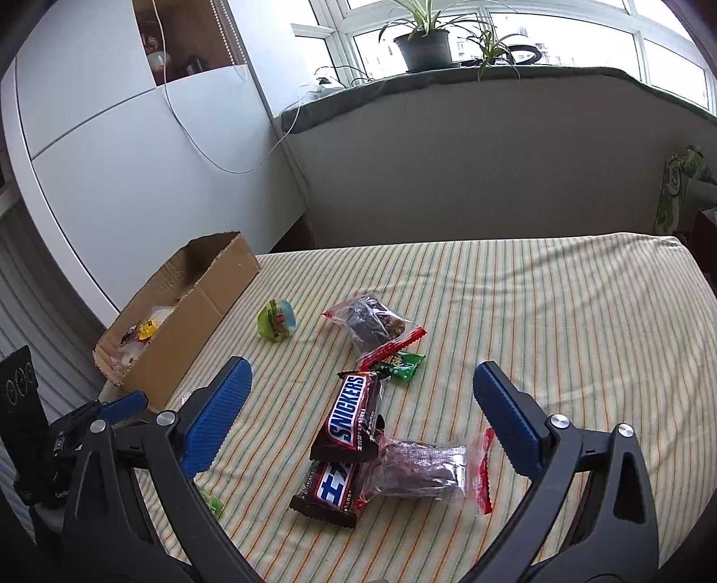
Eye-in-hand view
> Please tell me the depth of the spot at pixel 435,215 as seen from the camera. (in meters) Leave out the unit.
0.712
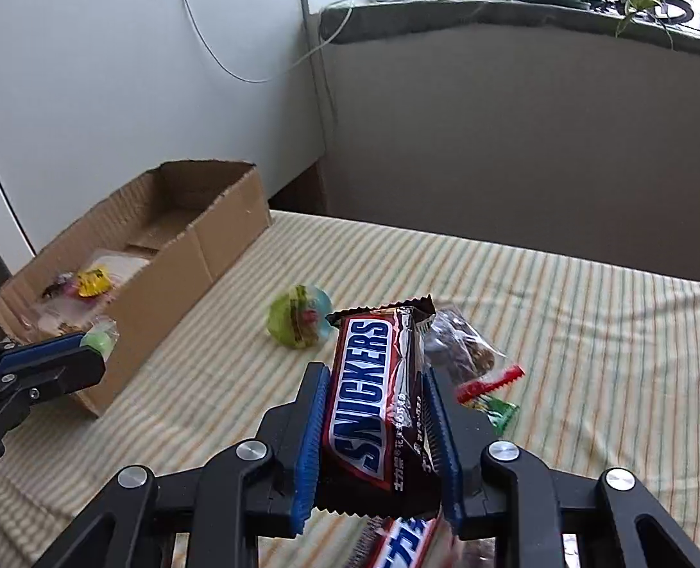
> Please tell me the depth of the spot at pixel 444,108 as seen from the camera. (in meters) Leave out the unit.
0.647
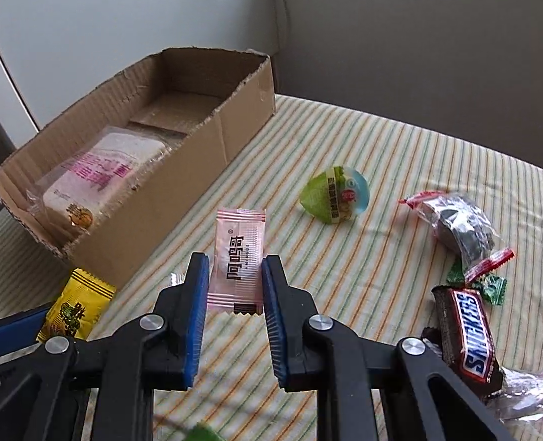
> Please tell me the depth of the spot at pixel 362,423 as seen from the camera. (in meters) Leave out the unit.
0.052
